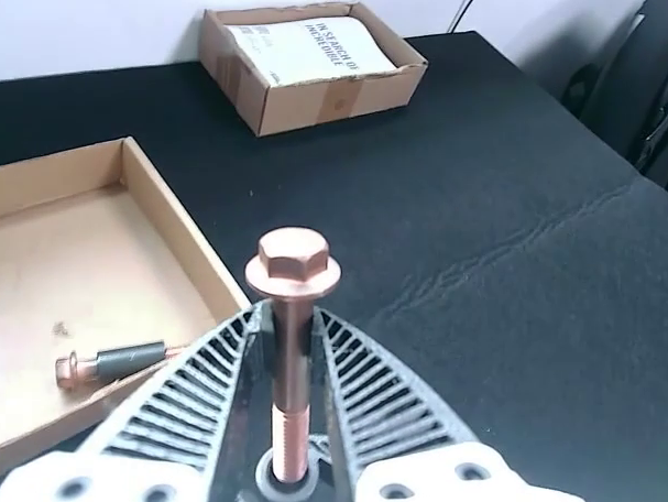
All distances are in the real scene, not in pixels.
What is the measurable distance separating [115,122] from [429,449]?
0.385 meters

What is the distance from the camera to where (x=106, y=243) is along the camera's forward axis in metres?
0.317

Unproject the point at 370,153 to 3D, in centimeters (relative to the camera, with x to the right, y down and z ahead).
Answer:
(3.6, -9.6, 49.2)

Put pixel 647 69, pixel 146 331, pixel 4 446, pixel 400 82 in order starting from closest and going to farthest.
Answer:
pixel 4 446, pixel 146 331, pixel 400 82, pixel 647 69

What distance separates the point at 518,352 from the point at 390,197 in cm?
17.1

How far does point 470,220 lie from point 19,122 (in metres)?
0.382

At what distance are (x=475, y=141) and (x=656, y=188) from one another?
0.861 feet

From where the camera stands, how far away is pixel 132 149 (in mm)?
332

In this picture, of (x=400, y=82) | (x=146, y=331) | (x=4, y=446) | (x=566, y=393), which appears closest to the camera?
(x=4, y=446)

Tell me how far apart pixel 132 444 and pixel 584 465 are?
0.355 meters

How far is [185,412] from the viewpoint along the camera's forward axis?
0.295 feet

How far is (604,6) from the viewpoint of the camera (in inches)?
34.78

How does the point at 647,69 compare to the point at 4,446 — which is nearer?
the point at 4,446

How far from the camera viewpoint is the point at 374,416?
0.301 feet

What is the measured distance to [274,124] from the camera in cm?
45.3

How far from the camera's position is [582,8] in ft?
2.784

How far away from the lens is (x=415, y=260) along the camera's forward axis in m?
0.419

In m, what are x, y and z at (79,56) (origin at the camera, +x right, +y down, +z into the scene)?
(-0.203, -0.155, 0.398)

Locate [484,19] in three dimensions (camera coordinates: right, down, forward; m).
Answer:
(0.219, -0.336, 0.726)

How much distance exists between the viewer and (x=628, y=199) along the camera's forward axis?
0.599 meters

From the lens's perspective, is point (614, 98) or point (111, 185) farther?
point (614, 98)

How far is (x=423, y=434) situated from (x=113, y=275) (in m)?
0.266

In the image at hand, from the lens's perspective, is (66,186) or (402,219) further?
(402,219)
